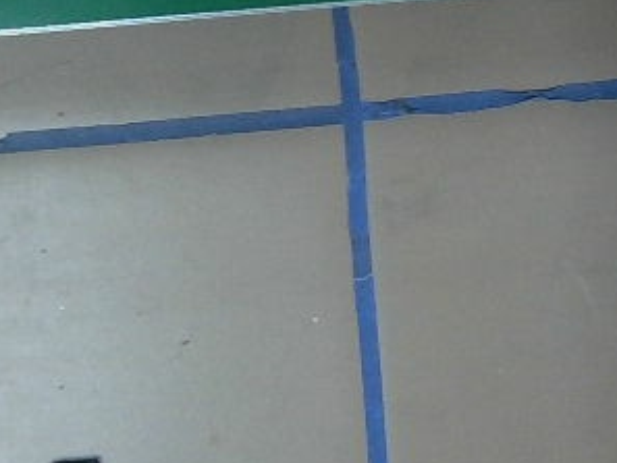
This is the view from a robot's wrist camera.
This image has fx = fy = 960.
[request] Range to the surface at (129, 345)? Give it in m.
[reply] Approx. 0.506 m
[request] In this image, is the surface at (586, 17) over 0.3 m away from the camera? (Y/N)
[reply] Y
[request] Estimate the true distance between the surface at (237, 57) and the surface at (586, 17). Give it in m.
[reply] Approx. 0.178 m
